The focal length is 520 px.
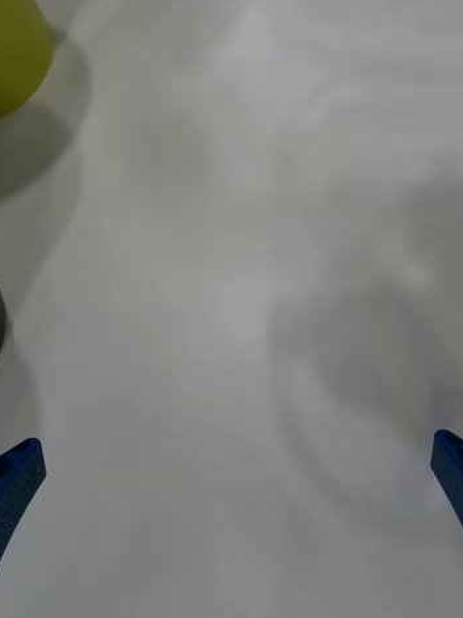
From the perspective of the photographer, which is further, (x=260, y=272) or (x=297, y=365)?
(x=260, y=272)

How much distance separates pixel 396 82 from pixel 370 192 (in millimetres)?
108

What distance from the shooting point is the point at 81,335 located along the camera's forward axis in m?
0.406

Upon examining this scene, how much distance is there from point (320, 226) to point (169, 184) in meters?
0.134

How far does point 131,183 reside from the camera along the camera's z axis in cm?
44.5

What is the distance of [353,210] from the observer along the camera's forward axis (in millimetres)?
394

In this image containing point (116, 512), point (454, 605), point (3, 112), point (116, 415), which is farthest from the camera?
point (3, 112)

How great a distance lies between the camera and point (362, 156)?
0.408 metres

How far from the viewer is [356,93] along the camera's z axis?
42.9cm

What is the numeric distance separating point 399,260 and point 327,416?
125 millimetres

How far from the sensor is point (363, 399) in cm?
34.7

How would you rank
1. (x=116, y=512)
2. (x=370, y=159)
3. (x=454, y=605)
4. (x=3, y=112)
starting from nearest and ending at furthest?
(x=454, y=605) → (x=116, y=512) → (x=370, y=159) → (x=3, y=112)

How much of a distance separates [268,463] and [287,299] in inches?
4.63

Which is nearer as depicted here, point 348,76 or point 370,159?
point 370,159

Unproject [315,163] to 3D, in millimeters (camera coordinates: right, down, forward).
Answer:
(68, -118, 415)

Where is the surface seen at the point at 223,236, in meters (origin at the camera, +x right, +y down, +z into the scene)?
(-0.006, -0.057, 0.410)

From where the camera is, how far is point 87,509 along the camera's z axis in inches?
14.20

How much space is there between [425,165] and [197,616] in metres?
0.357

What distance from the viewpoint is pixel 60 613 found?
34.2cm

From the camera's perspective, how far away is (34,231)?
0.448 meters

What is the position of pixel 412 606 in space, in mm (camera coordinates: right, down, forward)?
(108, 177, 303)

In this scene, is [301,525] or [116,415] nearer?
[301,525]

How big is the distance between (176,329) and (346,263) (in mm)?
137
